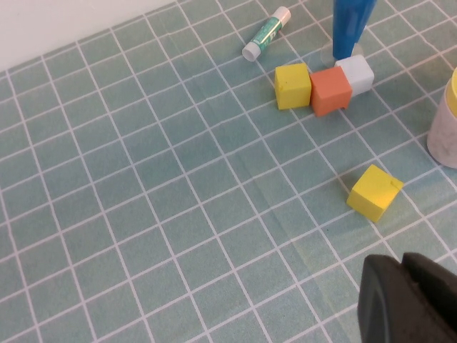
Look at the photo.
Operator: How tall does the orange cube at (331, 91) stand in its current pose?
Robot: about 39mm
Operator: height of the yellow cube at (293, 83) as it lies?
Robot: about 38mm
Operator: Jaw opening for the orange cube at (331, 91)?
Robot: about 41mm
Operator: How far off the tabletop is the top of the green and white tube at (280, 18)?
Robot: about 20mm
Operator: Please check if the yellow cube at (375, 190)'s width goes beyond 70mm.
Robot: no
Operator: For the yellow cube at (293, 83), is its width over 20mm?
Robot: yes
